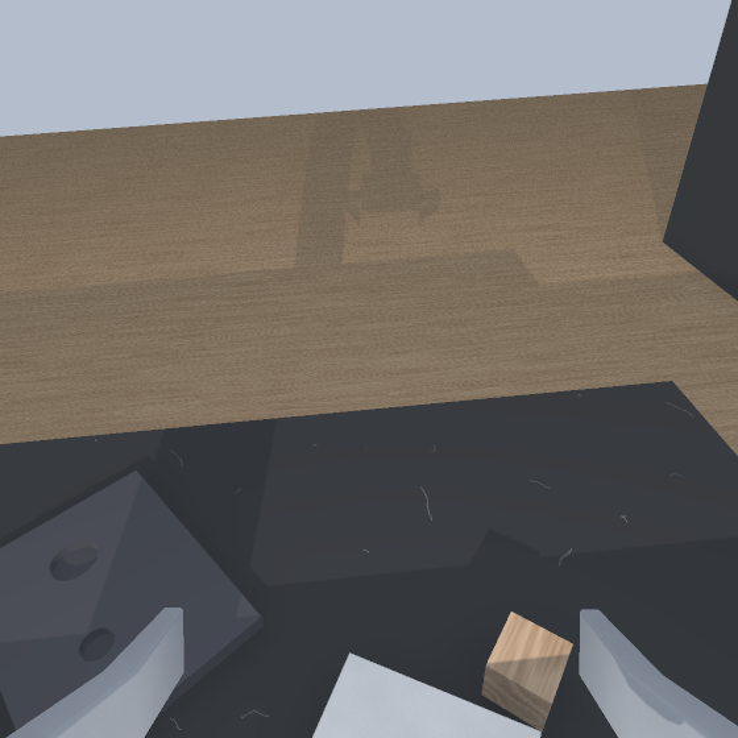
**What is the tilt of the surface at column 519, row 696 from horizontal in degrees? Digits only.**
90

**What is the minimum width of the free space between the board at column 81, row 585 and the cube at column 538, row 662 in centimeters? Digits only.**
12.3

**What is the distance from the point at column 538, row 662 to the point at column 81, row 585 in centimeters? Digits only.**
26.0

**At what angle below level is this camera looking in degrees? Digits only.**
37

